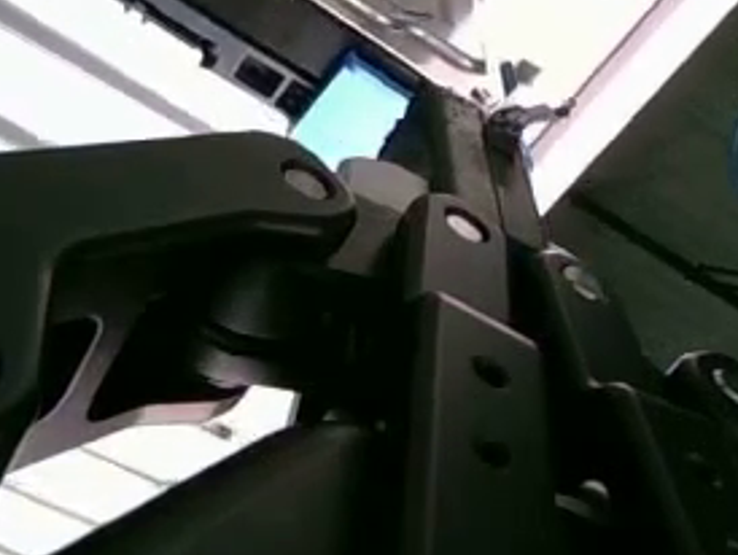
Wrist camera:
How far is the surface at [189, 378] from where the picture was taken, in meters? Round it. 0.11 m
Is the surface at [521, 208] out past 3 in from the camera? yes
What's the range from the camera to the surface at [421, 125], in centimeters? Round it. 15 cm
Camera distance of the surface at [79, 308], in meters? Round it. 0.09 m
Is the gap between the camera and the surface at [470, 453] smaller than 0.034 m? no
